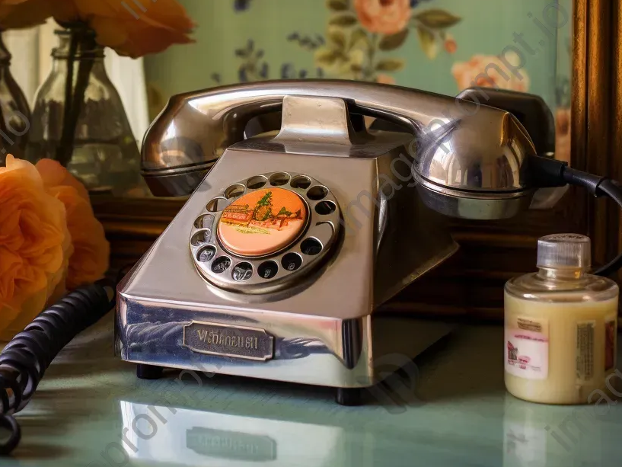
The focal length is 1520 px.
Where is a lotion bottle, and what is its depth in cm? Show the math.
Position in the image: (559, 324)
Edge pixels: (551, 403), (568, 235)
Span in pixels = √((568 - 551)² + (403 - 235)²) = 169 px
Physical span ≈ 9.6 cm
Distance from the camera = focal length × physical span / span in pixels = 1520 × 9.6 / 169 = 86.3 cm
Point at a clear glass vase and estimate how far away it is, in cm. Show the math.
Position in the image: (84, 118)
Edge pixels: (58, 30), (107, 194)
Span in pixels = √((107 - 58)² + (194 - 30)²) = 171 px
Physical span ≈ 13.0 cm
Distance from the camera = focal length × physical span / span in pixels = 1520 × 13.0 / 171 = 115.6 cm
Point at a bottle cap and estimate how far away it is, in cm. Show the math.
Position in the image: (564, 251)
Edge pixels: (537, 250), (591, 251)
Span in pixels = √((591 - 537)² + (251 - 250)²) = 54 px
Physical span ≈ 3.1 cm
Distance from the camera = focal length × physical span / span in pixels = 1520 × 3.1 / 54 = 87.3 cm
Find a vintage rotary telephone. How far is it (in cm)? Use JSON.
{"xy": [284, 238], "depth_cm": 88.4}
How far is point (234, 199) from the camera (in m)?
0.924
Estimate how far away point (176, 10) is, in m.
1.131
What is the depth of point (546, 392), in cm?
86.3
